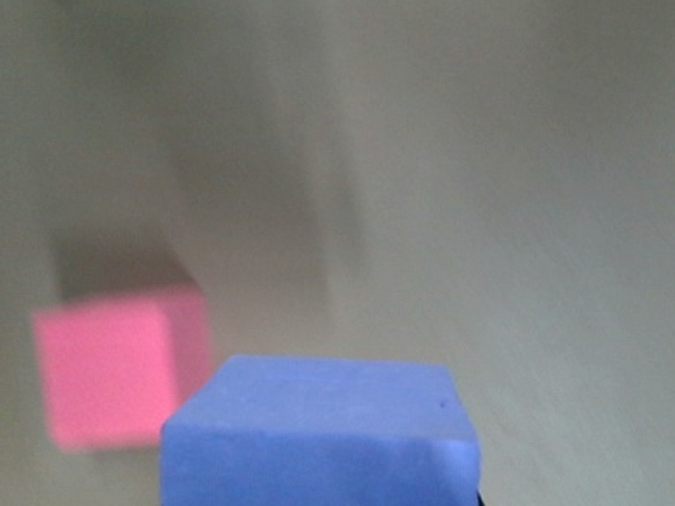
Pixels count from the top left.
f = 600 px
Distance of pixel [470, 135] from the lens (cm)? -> Approximately 30.9 cm
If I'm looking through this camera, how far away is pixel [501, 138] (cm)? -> Approximately 30.8 cm
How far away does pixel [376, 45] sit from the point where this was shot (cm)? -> Approximately 31.1 cm
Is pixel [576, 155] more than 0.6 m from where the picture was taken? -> No
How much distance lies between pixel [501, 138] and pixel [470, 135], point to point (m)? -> Approximately 0.016 m
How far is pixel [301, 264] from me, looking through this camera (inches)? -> Approximately 12.7 in
